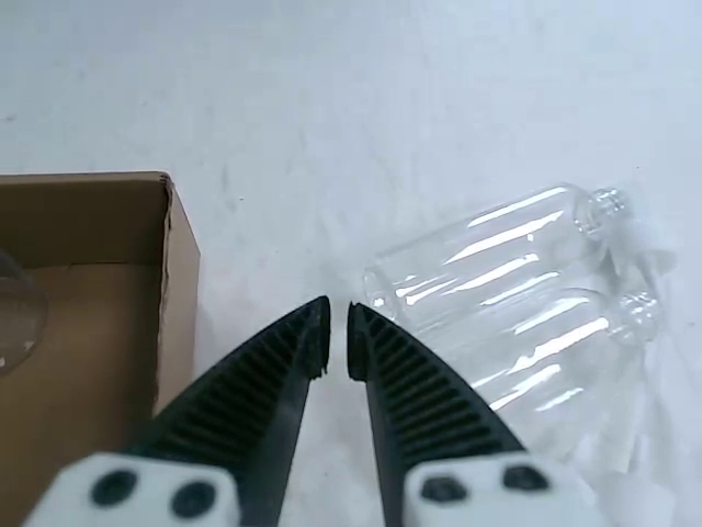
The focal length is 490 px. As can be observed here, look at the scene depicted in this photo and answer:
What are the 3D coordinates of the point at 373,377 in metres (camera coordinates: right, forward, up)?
(0.003, 0.108, -0.025)

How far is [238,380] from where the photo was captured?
103 mm

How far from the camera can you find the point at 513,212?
0.24 m

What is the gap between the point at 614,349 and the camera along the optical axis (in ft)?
0.67

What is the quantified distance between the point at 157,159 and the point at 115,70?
74mm

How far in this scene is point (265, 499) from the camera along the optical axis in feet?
0.29

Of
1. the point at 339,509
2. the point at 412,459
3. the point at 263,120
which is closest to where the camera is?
the point at 412,459

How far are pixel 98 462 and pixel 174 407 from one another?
1.9 centimetres

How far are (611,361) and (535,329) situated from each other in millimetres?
32

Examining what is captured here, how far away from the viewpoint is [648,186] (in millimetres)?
251

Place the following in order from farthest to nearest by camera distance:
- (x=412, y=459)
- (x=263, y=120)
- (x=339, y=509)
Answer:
(x=263, y=120) → (x=339, y=509) → (x=412, y=459)

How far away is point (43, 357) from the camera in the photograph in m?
0.19

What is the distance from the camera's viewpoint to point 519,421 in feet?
0.62

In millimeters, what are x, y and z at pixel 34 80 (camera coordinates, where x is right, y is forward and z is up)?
(-176, 268, 99)

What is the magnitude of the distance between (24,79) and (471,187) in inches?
9.70

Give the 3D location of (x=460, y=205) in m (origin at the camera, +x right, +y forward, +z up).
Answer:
(0.048, 0.239, 0.028)

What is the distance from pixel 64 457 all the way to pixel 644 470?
208mm

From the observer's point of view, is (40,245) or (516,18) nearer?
(40,245)

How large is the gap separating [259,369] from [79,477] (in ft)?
0.14

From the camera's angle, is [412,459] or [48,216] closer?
[412,459]

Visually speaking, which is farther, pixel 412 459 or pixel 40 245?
pixel 40 245

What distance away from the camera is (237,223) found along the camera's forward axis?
0.747 feet

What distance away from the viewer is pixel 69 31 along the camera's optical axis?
29.2 centimetres
